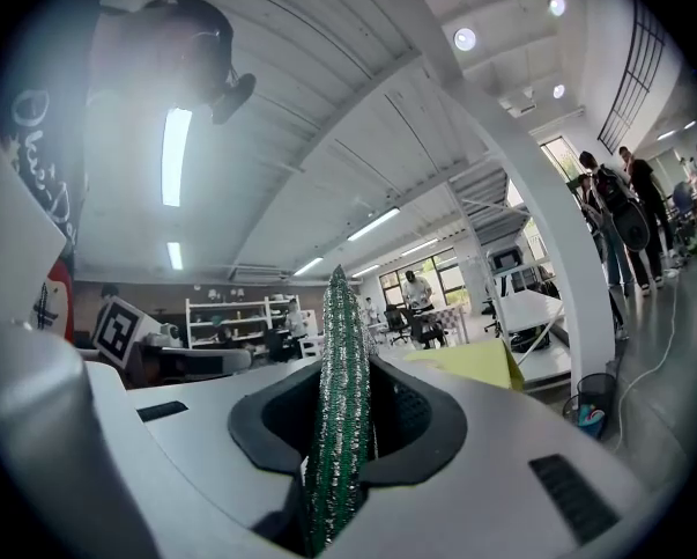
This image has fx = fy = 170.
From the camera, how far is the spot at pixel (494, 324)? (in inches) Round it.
Roughly 115 inches.
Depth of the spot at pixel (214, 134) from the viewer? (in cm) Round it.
Roughly 121 centimetres.
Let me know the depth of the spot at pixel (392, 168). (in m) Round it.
Roughly 2.36 metres.
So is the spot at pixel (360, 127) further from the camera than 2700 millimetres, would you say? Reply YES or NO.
NO.
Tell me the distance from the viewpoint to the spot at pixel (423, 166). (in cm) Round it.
Roughly 237 centimetres.
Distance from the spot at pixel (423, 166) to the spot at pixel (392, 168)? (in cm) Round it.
Roughly 55 centimetres.
